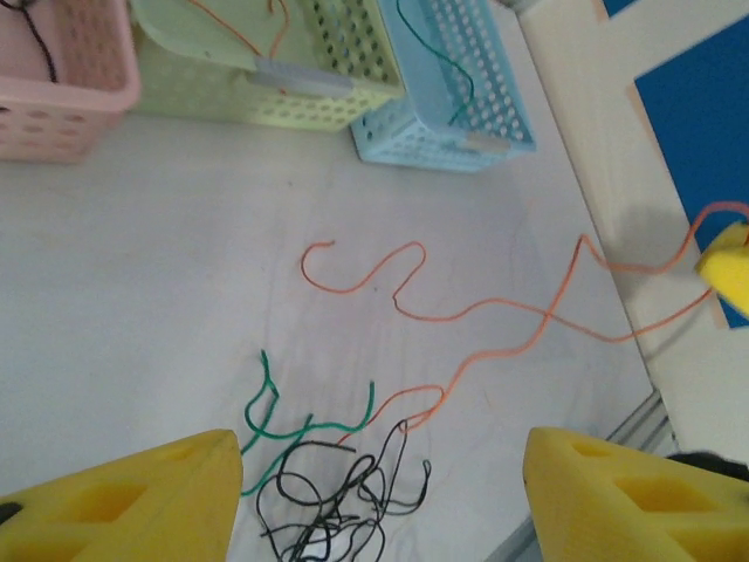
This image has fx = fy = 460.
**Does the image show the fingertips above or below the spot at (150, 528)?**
above

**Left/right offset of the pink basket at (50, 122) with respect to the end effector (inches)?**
left 6.1

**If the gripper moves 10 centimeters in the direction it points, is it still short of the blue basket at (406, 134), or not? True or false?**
true

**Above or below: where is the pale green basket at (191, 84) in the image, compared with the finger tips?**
above

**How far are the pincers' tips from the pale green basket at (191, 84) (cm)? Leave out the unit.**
27.0

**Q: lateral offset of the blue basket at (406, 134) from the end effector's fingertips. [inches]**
right 0.9

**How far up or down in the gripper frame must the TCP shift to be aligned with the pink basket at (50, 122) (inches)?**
up 1.8

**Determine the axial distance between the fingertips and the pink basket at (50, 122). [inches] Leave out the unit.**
6.0

